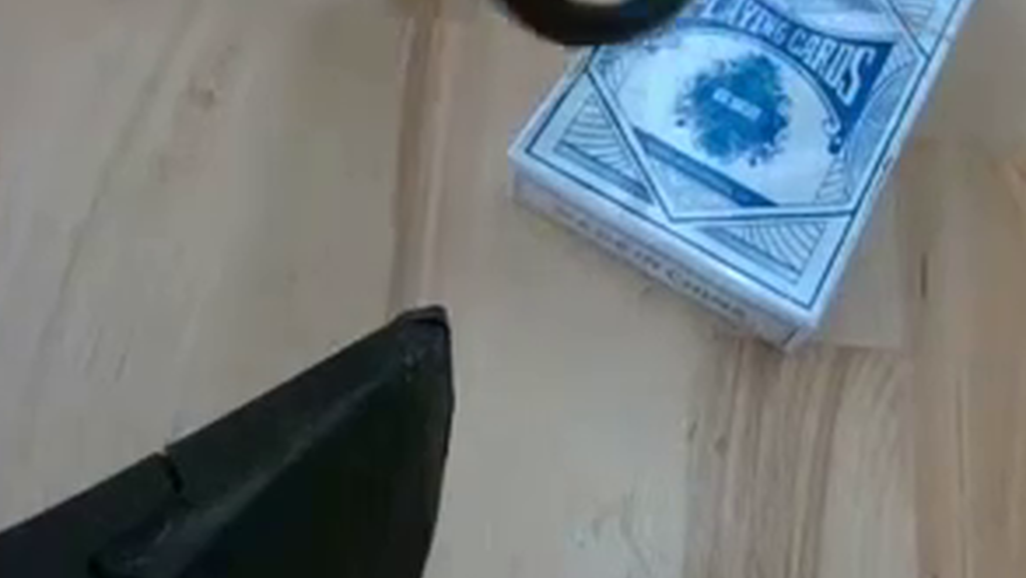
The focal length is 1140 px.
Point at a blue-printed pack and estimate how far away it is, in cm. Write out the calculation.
Pixel: (712, 141)
Edge pixels: (641, 39), (891, 167)
Size in the image = sqrt((891 - 641)^2 + (167 - 39)^2) = 281 px
Real size: about 5.5 cm
Distance = focal length * real size / size in the image = 1140 * 5.5 / 281 = 22.3 cm
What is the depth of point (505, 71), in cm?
23.8
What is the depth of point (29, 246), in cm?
20.5
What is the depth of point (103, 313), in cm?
20.2
